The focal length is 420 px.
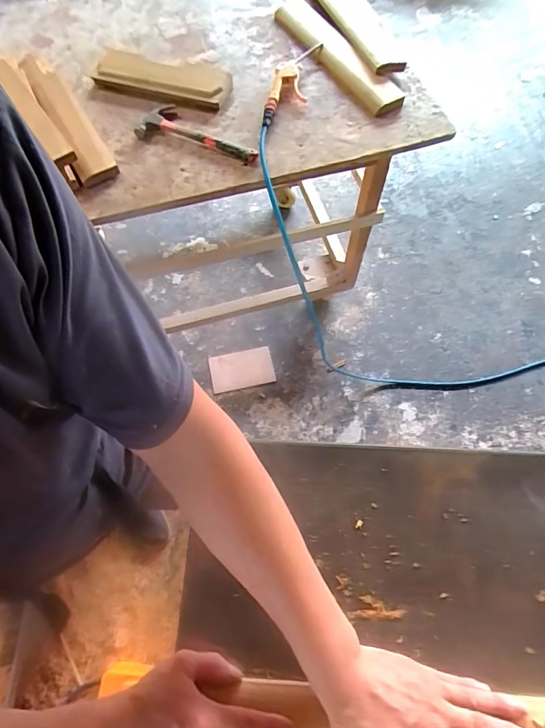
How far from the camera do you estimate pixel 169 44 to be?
1.142 meters

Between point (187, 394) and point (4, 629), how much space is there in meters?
1.198

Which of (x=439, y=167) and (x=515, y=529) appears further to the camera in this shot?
(x=439, y=167)

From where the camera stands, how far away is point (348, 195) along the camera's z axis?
194.6cm

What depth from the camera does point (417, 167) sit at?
2.021 m

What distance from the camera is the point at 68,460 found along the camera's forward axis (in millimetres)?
403

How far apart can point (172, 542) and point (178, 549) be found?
28mm

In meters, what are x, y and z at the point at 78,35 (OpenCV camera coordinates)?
(-0.564, -0.953, 1.207)

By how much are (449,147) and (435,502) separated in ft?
6.808

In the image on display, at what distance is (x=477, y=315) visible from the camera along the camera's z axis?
1626 mm

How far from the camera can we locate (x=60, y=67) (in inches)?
43.04

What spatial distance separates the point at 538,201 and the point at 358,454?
1.931m

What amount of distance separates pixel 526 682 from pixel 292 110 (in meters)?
1.083

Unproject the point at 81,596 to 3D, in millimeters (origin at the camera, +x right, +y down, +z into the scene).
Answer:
(-565, 685, 1229)

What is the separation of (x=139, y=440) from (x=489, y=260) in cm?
178.8

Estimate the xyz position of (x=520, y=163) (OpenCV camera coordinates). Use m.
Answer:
(1.167, -0.943, 1.960)

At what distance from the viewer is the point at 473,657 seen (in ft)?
1.338

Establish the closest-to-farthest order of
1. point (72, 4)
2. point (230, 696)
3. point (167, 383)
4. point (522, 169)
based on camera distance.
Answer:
point (167, 383)
point (230, 696)
point (72, 4)
point (522, 169)

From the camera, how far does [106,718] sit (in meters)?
0.352

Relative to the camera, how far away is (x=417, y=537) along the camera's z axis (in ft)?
1.500

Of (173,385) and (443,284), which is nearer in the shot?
(173,385)

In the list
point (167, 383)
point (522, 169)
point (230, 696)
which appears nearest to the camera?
point (167, 383)

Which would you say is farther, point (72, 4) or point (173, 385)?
point (72, 4)
